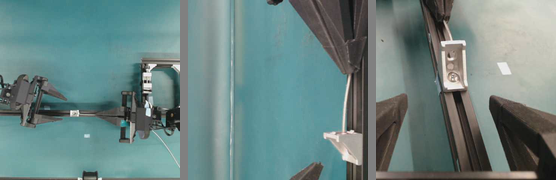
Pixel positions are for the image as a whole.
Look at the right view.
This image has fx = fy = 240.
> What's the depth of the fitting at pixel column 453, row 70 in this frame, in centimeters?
Depth: 19.4 centimeters.
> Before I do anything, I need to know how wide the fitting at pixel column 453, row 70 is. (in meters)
0.022 meters
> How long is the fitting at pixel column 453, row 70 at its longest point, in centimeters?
I make the fitting at pixel column 453, row 70 about 3.7 centimeters.
